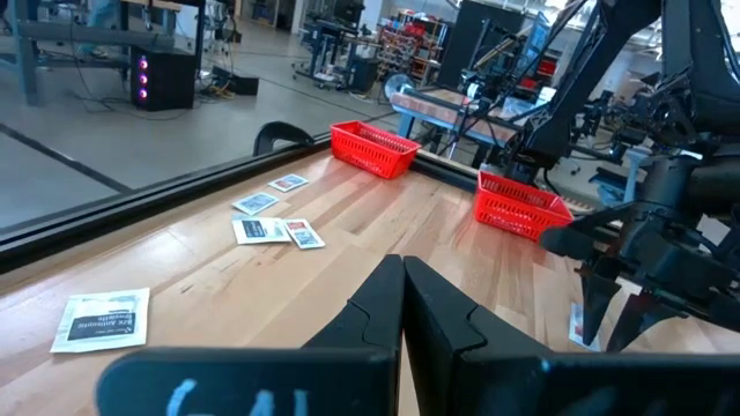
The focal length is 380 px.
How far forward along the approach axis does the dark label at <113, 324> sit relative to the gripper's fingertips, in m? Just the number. 0.119
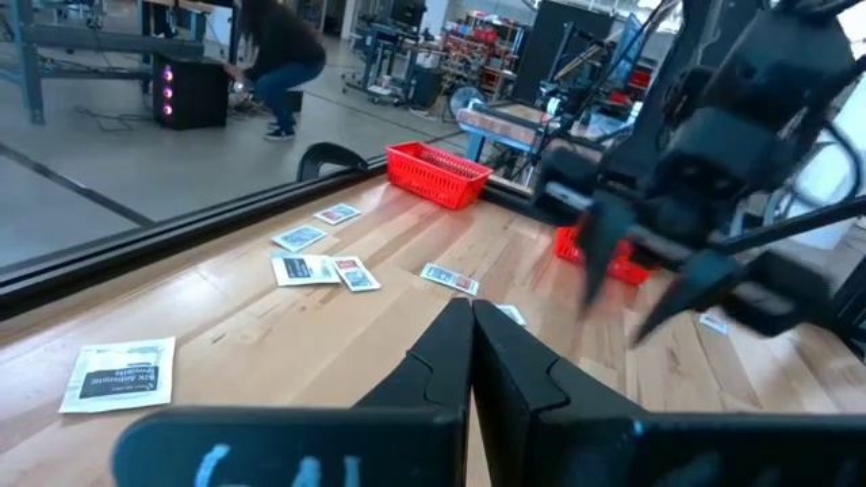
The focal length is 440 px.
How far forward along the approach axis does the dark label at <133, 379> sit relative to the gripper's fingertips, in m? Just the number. 0.119
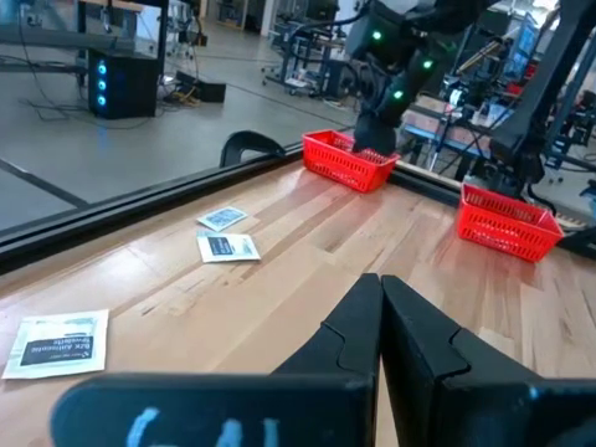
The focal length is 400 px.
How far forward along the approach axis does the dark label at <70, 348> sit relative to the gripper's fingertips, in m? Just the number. 0.119
